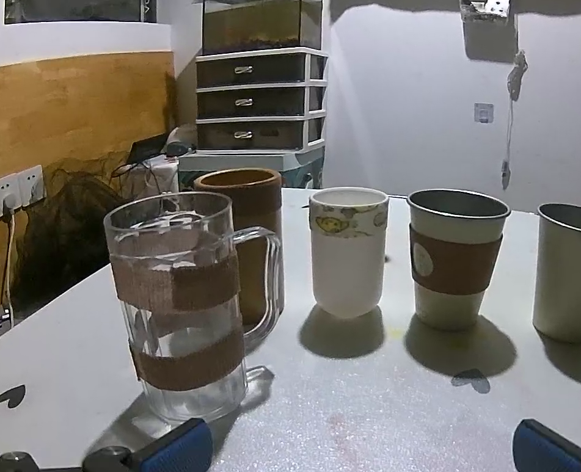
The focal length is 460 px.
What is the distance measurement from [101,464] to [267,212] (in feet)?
0.957

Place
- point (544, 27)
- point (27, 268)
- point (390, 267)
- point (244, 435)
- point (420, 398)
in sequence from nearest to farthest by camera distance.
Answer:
point (244, 435) → point (420, 398) → point (390, 267) → point (27, 268) → point (544, 27)

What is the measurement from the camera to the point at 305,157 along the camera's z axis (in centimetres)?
126.2

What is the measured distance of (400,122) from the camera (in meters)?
1.305

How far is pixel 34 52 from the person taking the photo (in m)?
0.973

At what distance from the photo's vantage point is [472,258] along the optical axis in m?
0.329

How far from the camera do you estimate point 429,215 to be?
1.084ft

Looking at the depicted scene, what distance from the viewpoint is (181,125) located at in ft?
4.681

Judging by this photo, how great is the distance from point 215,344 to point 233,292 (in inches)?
1.26

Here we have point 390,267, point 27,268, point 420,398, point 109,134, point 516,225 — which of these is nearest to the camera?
point 420,398

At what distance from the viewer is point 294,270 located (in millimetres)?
491

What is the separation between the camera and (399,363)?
320 mm

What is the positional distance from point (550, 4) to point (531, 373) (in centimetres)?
117.9

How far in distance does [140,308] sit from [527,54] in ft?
4.105

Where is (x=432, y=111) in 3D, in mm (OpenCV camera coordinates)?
(399, -376, 1256)

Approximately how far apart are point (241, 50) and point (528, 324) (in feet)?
3.627

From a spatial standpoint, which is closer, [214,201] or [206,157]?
[214,201]

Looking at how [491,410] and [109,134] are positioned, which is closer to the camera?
[491,410]

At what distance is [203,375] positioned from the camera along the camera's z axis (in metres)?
0.260

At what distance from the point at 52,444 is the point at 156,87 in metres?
1.383

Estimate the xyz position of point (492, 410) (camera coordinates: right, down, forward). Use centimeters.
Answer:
(13.1, 11.2, 26.1)

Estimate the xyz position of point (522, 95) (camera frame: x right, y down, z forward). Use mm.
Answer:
(630, -426, 1135)

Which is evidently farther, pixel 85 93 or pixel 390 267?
pixel 85 93
